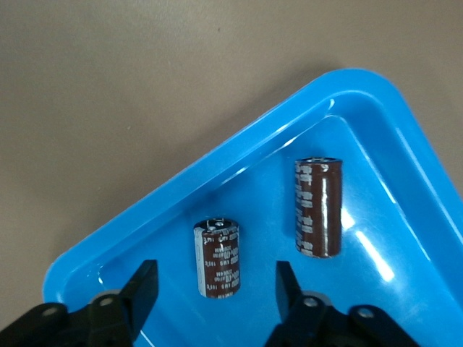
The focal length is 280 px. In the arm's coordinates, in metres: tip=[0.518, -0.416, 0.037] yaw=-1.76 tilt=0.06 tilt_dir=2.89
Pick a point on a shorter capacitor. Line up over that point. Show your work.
Shorter capacitor: at (218, 257)
Going straight down, the gripper lands at: (217, 270)
Error right in the picture ≈ 0.000 m
Error up in the picture ≈ 0.008 m
Picture right, in the arm's axes = (cos(yaw), sin(yaw)) = (cos(-1.76), sin(-1.76)) = (-0.188, -0.982)
Picture up, in the arm's axes = (-sin(yaw), cos(yaw)) = (0.982, -0.188)
Move = error right · picture right + error up · picture up = 0.000 · (-0.188, -0.982) + 0.008 · (0.982, -0.188) = (0.008, -0.002) m
Target = tip + move = (0.518, -0.416) + (0.008, -0.002) = (0.526, -0.418) m
Length of the move = √(0.008² + (-0.002)²) = 0.008 m
Lined up before moving (within 0.02 m)? 0.008 < 0.02, so yes
